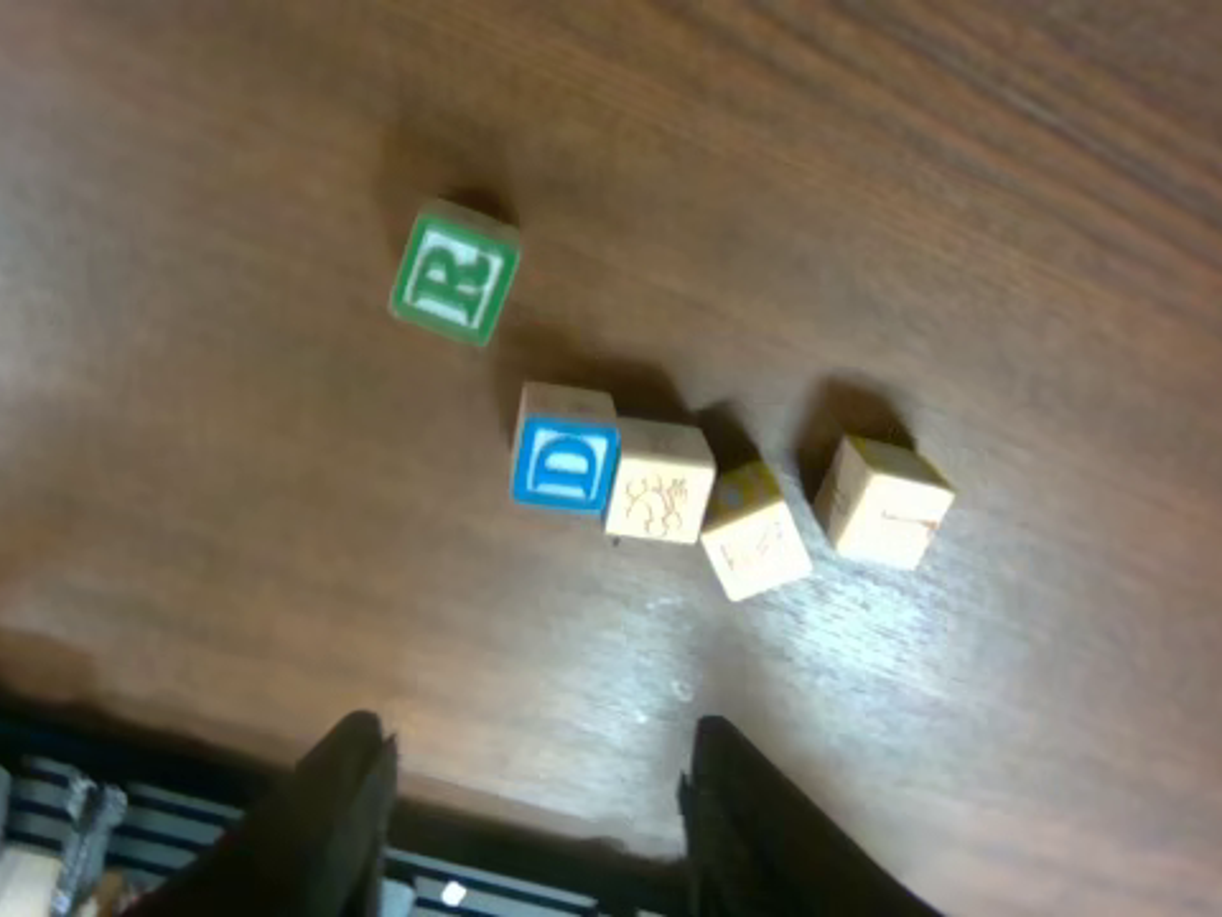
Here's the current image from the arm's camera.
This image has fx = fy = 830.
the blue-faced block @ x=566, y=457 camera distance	0.25 metres
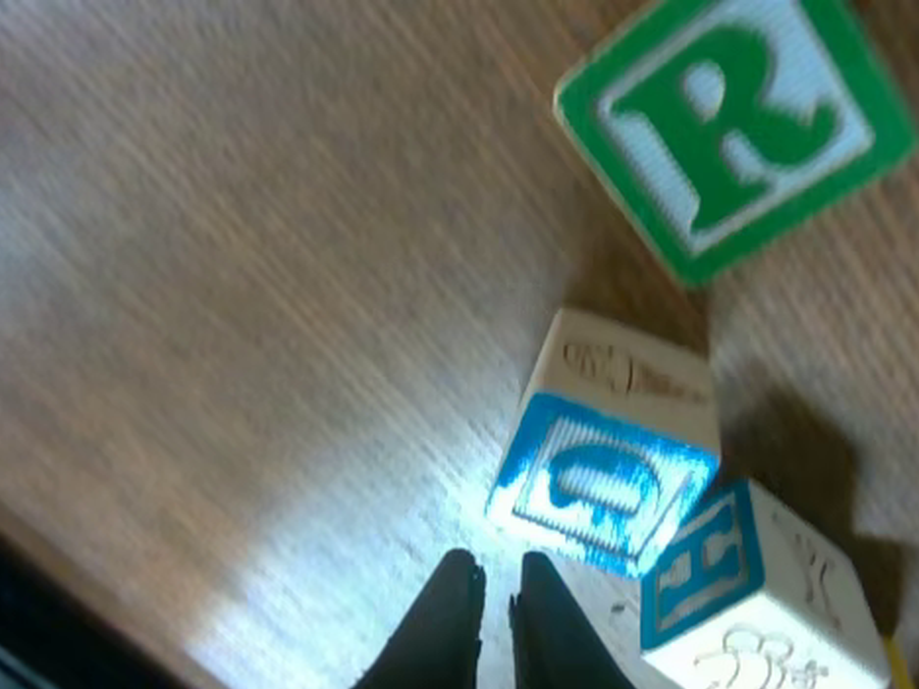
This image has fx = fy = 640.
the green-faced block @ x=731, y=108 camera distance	0.07 metres
